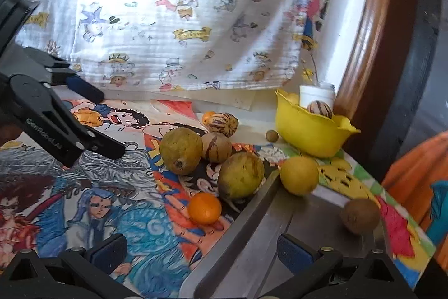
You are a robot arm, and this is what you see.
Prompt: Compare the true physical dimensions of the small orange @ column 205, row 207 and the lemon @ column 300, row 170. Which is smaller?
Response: the small orange

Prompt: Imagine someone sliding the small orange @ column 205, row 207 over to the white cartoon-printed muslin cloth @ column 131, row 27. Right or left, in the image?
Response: left

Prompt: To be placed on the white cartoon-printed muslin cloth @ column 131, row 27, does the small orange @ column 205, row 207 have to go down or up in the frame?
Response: up

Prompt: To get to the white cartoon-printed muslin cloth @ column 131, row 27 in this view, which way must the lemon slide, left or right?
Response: left

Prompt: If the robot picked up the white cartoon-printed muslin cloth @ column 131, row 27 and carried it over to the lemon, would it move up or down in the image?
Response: down

